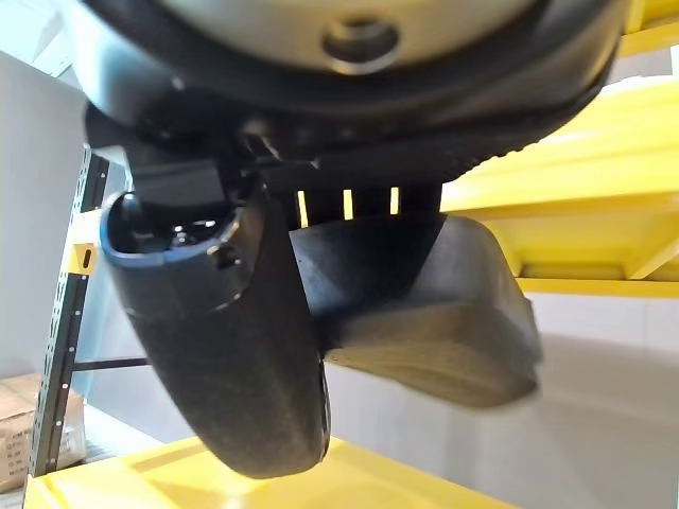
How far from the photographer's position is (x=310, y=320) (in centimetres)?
8.4

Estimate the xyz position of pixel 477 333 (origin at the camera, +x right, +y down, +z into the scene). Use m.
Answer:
(0.038, 0.018, 0.087)

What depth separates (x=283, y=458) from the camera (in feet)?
0.286

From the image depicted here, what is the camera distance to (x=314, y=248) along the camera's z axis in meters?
0.106

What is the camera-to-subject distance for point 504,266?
103 millimetres

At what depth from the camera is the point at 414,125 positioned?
0.055 metres

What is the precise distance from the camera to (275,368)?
0.071 meters

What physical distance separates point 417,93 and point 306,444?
87 millimetres

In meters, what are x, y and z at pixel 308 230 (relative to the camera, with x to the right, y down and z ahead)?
(-0.010, -0.013, 0.111)

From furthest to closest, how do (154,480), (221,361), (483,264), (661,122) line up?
1. (154,480)
2. (661,122)
3. (483,264)
4. (221,361)

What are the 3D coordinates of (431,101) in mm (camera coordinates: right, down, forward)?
(15, -27, 52)

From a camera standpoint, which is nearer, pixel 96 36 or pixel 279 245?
pixel 96 36

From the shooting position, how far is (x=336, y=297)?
91 mm

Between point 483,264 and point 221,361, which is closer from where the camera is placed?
point 221,361

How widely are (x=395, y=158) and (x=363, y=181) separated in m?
0.012

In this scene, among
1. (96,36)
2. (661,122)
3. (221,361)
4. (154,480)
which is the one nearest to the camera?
(96,36)

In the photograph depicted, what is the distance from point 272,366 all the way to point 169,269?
30 mm

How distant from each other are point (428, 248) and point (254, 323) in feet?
0.189

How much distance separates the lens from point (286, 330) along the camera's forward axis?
7.3 centimetres

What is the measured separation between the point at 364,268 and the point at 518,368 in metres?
0.059

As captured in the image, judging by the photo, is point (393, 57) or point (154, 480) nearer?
point (393, 57)

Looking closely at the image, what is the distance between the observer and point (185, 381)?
0.067m
